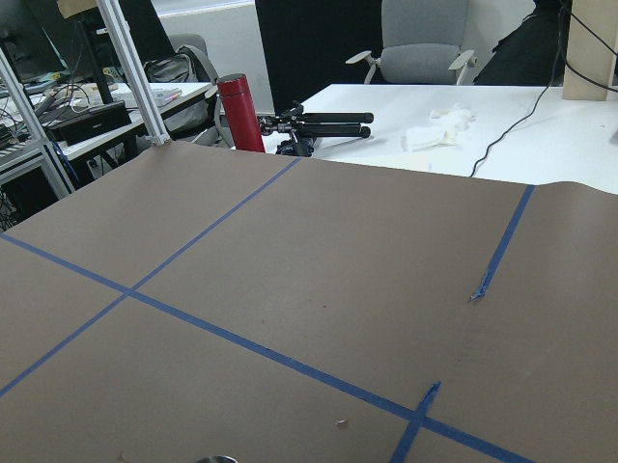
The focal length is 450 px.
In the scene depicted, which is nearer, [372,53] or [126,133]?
[126,133]

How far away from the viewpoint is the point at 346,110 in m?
1.292

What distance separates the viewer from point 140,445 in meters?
0.399

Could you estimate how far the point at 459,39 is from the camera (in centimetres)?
208.0

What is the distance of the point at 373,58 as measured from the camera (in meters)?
2.313

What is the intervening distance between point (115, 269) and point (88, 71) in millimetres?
1442

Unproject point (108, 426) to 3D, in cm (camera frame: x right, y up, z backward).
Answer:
(-18.9, -18.2, -42.2)

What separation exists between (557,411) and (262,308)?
304 millimetres

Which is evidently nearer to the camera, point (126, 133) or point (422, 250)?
point (422, 250)

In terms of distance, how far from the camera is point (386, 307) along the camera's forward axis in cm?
48.2

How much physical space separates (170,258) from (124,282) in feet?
0.226

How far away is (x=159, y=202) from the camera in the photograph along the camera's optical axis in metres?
0.793

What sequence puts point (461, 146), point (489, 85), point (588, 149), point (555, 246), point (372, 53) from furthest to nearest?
point (372, 53) > point (489, 85) > point (461, 146) > point (588, 149) > point (555, 246)

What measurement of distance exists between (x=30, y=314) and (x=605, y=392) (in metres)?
0.649

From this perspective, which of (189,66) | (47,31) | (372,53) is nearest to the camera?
(47,31)

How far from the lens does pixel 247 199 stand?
2.434ft

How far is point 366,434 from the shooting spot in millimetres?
368

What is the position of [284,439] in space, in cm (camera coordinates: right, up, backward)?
(-2.1, -17.4, -37.9)

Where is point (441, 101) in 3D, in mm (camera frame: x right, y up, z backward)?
(357, 357, -1212)

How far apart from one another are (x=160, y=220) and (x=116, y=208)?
122mm

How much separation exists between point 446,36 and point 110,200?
1.838 metres

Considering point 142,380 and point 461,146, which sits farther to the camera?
point 461,146

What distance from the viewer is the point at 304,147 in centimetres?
102.6
